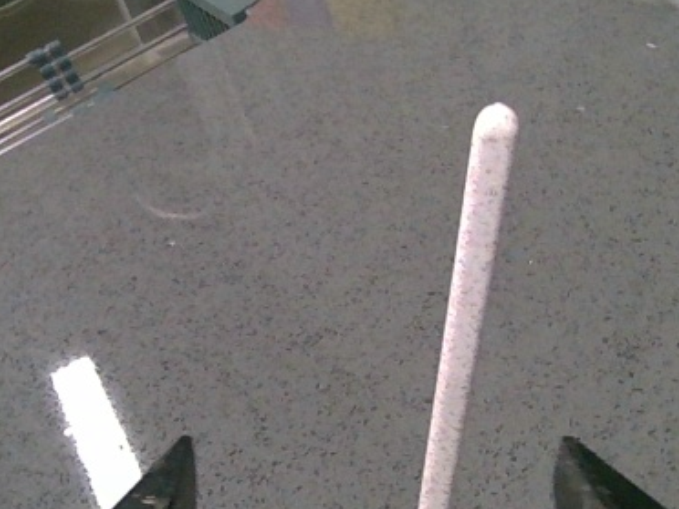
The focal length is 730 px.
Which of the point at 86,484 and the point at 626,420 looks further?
the point at 86,484

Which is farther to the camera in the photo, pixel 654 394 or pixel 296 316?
pixel 296 316

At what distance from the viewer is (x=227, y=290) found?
0.422 meters

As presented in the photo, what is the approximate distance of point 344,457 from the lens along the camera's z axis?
12.54 inches

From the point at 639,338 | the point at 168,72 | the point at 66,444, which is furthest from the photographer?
the point at 168,72

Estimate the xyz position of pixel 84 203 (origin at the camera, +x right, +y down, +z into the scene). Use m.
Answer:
(-0.190, -0.038, 0.534)

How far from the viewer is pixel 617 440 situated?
29.3 cm

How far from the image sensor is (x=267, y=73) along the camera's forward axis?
1.987 feet

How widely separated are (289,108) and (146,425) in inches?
11.15

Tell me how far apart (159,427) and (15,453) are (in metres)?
0.083

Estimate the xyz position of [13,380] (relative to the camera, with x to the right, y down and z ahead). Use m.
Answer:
(-0.190, 0.073, 0.411)

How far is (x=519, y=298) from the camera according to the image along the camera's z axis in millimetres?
362

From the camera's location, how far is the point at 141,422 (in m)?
0.362

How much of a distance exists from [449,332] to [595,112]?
366 mm

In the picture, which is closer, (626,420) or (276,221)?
(626,420)

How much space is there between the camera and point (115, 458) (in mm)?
349

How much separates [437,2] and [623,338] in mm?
380

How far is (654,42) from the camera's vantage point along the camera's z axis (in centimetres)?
49.1

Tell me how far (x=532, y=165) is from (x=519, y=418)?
176 millimetres

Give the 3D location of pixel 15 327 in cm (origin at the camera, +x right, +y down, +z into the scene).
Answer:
(-20.5, 4.6, 44.6)

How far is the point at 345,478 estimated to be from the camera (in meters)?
0.310

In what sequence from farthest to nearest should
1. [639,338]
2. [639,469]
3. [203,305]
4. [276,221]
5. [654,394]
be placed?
1. [276,221]
2. [203,305]
3. [639,338]
4. [654,394]
5. [639,469]

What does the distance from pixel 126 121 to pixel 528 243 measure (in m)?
0.374
